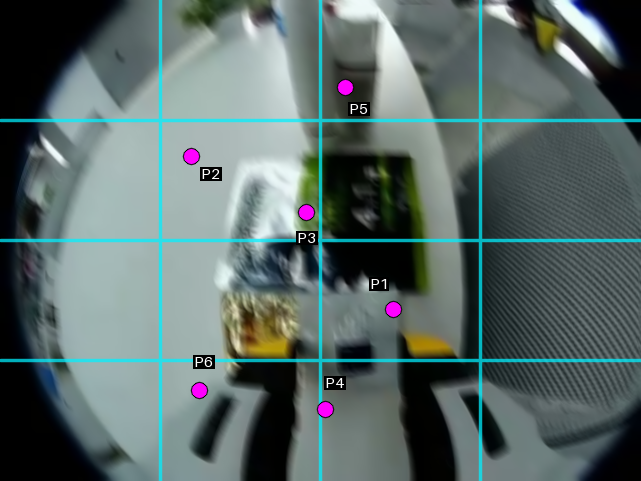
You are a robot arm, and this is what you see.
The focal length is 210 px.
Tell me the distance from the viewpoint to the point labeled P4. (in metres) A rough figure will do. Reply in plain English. It's about 0.12 m away.
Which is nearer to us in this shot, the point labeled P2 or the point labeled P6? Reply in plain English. Closer: the point labeled P6
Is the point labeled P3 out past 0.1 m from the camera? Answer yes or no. Yes
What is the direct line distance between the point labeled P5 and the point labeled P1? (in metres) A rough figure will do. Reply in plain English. My estimate is 0.15 m.
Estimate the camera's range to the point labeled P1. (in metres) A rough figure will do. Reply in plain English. Around 0.13 m.
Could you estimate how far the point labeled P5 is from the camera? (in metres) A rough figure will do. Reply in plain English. The camera is 0.11 m from the point labeled P5.
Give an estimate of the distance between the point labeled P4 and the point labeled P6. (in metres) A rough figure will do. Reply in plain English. Around 0.11 m.
